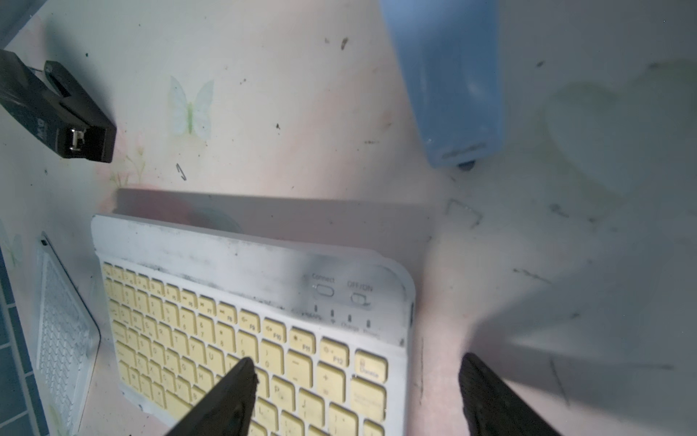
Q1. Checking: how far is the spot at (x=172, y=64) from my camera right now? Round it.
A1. roughly 15 cm

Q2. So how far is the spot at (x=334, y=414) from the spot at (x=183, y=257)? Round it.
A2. roughly 12 cm

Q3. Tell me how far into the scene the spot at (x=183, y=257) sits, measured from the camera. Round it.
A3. roughly 15 cm

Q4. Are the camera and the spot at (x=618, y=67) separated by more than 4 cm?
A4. yes

